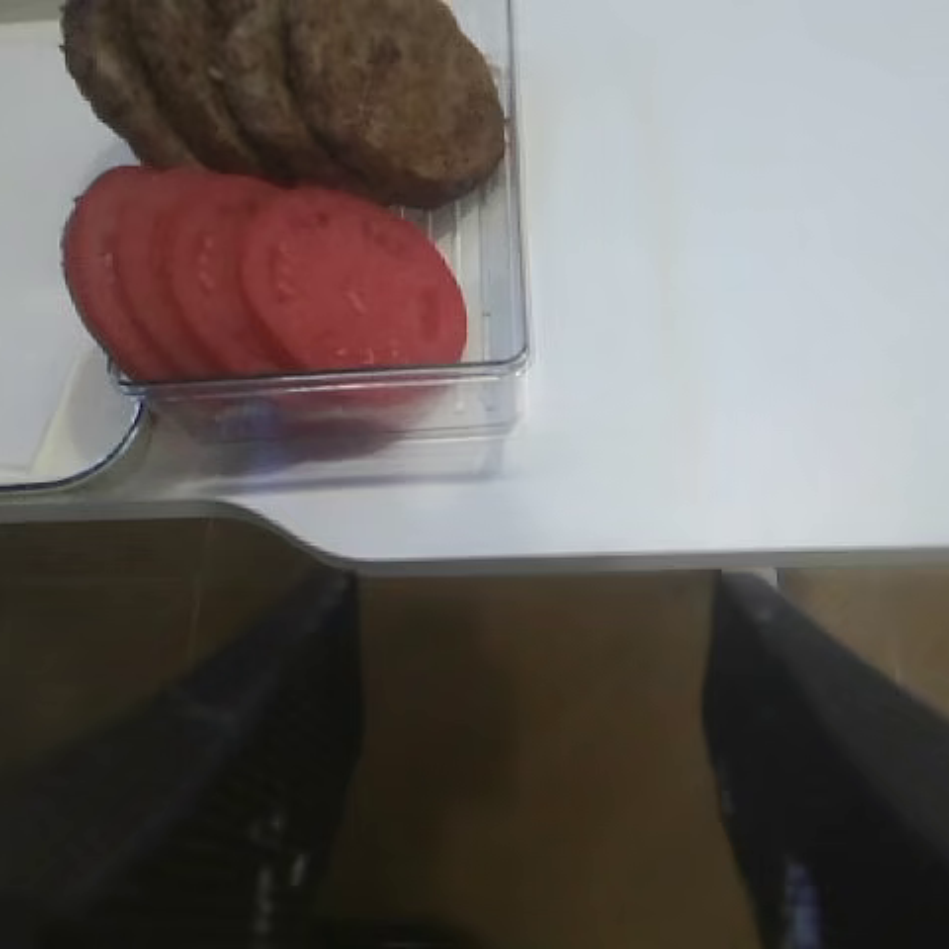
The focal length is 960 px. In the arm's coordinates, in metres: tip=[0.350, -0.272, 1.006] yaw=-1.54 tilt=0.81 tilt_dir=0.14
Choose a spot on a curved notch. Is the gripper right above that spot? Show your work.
Curved notch: at (297, 544)
Going straight down, the gripper lands at: (630, 858)
Offset right in the picture ≈ -0.105 m
Offset up in the picture ≈ 0.081 m
Picture right, in the arm's axes = (cos(yaw), sin(yaw)) = (cos(-1.54), sin(-1.54)) = (0.031, -1.000)
Picture up, in the arm's axes = (-sin(yaw), cos(yaw)) = (1.000, 0.031)
Move = offset right · picture right + offset up · picture up = -0.105 · (0.031, -1.000) + 0.081 · (1.000, 0.031) = (0.078, 0.108) m
Target = tip + move = (0.350, -0.272) + (0.078, 0.108) = (0.428, -0.164) m
Length of the move = √(0.078² + 0.108²) = 0.133 m
Lined up (within 0.02 m)? 0.133 ≥ 0.02, so no
